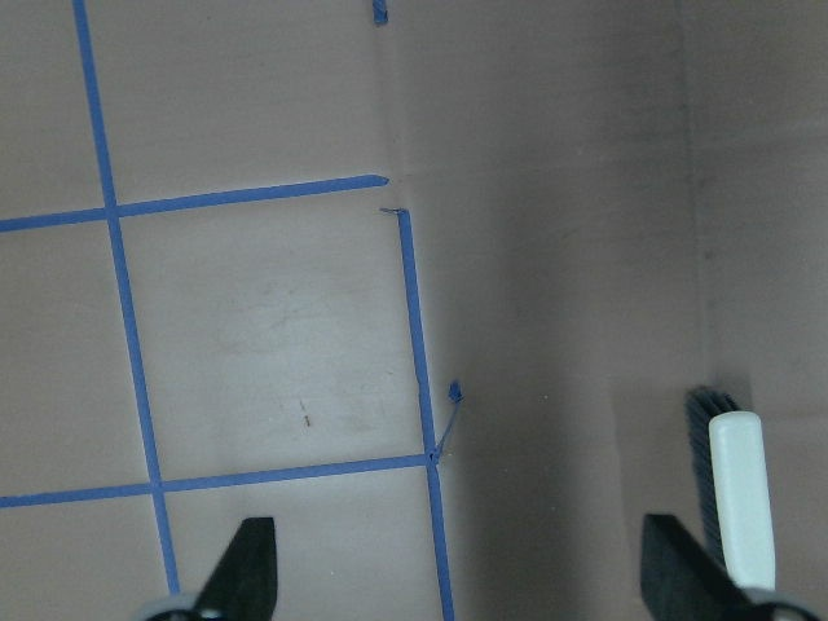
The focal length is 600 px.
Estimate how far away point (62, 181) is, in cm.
50.0
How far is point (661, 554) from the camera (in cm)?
13.5
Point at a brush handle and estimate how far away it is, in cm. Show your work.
Pixel: (738, 449)
Endpoints: (732, 411), (752, 586)
Apparent size = √((752 - 732)² + (586 - 411)²) = 176 px
Actual size ≈ 13.9 cm
Depth = focal length · actual size / apparent size = 600 · 13.9 / 176 = 47.4 cm
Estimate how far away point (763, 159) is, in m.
0.486
